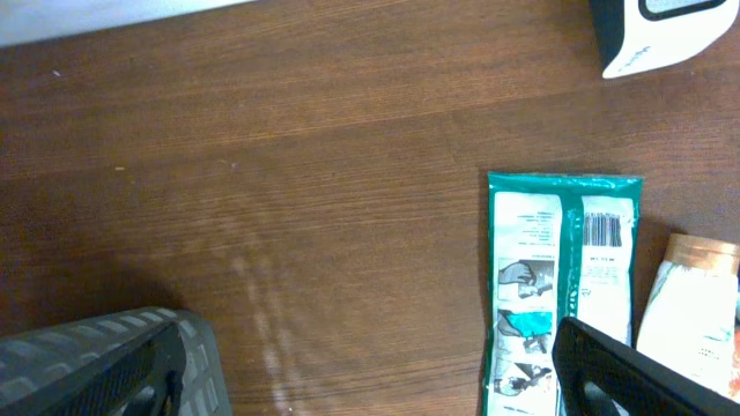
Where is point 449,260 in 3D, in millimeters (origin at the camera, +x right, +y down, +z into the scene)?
(77, 51, 370)

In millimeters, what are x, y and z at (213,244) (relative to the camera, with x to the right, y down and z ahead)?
(-163, 37, 386)

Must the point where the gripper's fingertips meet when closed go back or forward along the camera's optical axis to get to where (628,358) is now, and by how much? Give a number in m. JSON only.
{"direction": "back", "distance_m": 0.024}

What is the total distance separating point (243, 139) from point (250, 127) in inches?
0.55

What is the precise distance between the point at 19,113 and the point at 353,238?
0.391 m

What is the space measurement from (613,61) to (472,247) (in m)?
0.211

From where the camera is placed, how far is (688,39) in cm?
31.5

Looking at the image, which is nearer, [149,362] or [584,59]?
[149,362]

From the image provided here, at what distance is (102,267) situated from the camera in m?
0.393

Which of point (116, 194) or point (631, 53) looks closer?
point (631, 53)

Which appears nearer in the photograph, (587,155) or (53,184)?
(587,155)

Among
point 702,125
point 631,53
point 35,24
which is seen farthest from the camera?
point 35,24

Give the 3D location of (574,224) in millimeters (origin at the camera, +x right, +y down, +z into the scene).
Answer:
(187, 15, 345)

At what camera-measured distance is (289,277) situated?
1.244ft

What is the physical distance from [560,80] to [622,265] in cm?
18.7

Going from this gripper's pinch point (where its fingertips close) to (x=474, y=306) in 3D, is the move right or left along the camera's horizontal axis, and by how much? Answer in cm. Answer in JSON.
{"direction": "right", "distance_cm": 10.2}

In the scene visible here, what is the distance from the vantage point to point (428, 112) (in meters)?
0.377

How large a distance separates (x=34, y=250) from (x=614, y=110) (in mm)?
618

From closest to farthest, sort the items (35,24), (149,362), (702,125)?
1. (149,362)
2. (702,125)
3. (35,24)

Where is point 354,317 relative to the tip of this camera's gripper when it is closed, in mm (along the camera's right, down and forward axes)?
(-16, 74, 278)

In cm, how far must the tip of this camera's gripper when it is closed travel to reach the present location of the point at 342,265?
28.3

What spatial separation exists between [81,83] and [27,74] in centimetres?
6.4

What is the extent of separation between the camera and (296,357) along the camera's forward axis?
37.6cm

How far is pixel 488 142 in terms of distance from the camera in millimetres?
372

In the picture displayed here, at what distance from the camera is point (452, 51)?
1.240 feet

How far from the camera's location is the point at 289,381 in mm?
375

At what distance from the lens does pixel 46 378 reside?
7.83 inches
